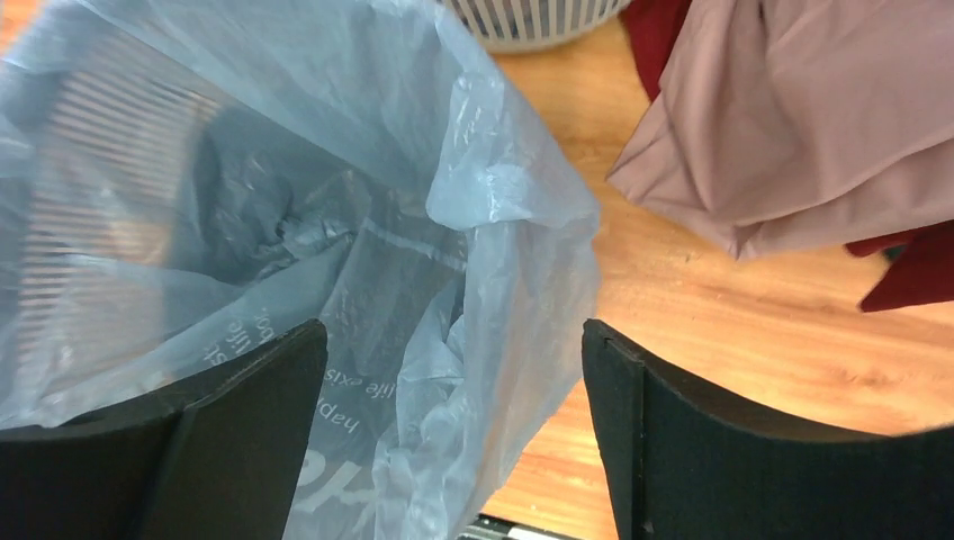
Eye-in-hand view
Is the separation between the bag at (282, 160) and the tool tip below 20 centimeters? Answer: Nope
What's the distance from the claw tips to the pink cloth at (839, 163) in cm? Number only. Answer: 20.3
